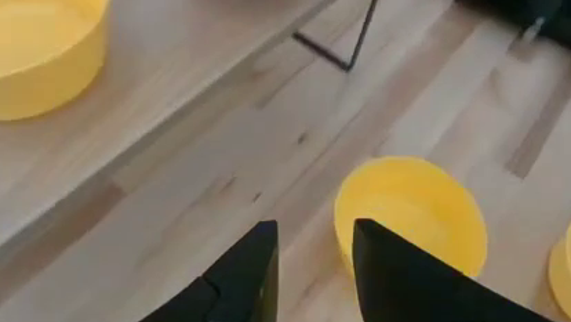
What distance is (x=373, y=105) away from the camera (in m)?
0.468

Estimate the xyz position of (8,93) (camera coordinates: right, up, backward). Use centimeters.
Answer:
(-13.6, 3.3, -21.5)

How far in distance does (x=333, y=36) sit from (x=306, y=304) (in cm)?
30.8

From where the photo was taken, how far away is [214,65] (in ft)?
0.892

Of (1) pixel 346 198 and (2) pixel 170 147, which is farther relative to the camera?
(2) pixel 170 147

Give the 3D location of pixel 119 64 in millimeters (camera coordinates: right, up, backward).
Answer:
(-99, 57, -264)

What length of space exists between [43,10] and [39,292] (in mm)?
202

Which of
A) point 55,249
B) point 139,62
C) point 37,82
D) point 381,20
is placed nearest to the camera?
point 37,82

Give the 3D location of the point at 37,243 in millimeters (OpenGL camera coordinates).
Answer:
(-197, -66, -349)

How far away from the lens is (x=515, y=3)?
21.75 inches

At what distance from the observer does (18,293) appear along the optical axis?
32.7 cm

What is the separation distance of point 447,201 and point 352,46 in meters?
0.222

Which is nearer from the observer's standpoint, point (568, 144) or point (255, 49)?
point (255, 49)

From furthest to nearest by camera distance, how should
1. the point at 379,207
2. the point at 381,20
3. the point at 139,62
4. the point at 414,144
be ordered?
the point at 381,20
the point at 414,144
the point at 379,207
the point at 139,62

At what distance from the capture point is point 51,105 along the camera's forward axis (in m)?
0.237

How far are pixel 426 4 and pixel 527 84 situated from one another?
0.159 metres

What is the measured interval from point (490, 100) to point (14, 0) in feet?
1.479

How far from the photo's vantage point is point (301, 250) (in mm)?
371

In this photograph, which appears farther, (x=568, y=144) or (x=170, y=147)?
(x=568, y=144)

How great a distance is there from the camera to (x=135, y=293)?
337 mm

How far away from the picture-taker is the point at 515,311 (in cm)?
6.3

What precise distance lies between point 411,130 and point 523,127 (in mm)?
125

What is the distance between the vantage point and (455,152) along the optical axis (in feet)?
1.461
